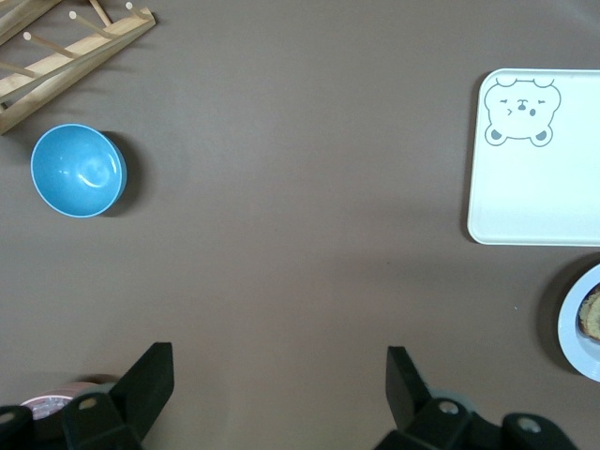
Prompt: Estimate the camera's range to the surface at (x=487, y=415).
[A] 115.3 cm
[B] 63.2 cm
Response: B

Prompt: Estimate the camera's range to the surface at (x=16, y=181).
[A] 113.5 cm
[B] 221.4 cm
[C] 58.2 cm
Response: C

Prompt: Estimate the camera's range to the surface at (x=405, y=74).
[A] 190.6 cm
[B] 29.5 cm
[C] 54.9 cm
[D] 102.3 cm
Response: C

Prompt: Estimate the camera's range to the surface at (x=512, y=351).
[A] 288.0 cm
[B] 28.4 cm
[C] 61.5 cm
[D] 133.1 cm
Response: C

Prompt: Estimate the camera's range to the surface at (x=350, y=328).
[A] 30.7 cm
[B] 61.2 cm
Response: B

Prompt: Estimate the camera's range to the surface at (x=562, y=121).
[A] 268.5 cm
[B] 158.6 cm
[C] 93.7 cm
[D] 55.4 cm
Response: D

